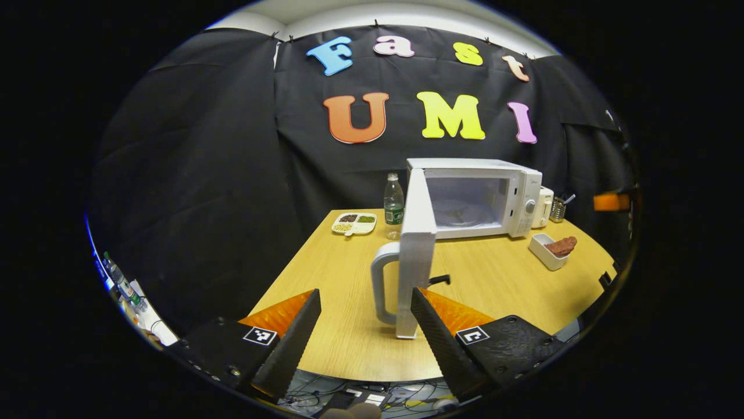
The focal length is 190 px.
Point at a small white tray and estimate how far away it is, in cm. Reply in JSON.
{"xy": [342, 227], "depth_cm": 61.2}
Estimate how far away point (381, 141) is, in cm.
77.7
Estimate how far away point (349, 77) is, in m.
0.670
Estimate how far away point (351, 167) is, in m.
0.808
